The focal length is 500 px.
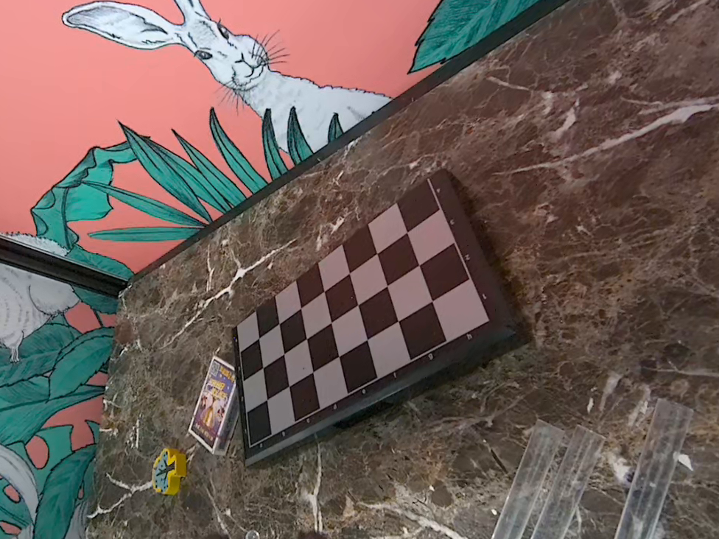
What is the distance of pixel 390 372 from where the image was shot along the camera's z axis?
399 mm

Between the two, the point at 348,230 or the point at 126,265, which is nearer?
the point at 348,230

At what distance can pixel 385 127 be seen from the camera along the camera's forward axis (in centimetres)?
52.4

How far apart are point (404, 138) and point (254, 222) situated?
8.92 inches

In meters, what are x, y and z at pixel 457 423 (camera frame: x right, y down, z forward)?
(0.068, 0.105, 0.386)

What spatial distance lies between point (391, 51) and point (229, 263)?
0.309 metres

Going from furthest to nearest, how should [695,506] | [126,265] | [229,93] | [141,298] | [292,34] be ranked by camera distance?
[126,265] → [141,298] → [229,93] → [292,34] → [695,506]

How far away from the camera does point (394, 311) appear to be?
0.413 m

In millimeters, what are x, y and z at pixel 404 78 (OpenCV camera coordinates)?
(43, -188, 541)

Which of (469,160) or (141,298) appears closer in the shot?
(469,160)

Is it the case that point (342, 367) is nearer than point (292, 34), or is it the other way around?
point (342, 367)

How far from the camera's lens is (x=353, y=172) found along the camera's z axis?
1.752ft

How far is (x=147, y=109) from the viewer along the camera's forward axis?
53.6 centimetres

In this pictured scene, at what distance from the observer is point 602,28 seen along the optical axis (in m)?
0.409

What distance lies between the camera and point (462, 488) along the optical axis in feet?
1.217

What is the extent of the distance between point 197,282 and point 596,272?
0.493 meters

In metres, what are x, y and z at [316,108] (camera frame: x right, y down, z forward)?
(-0.053, -0.172, 0.565)

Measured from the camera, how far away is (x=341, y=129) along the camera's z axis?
59.7 cm

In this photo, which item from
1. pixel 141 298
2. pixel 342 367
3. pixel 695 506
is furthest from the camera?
pixel 141 298

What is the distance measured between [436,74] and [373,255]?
7.58 inches

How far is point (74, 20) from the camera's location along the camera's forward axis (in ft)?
1.426

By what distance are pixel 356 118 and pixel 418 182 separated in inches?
5.92

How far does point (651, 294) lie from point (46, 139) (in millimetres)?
623
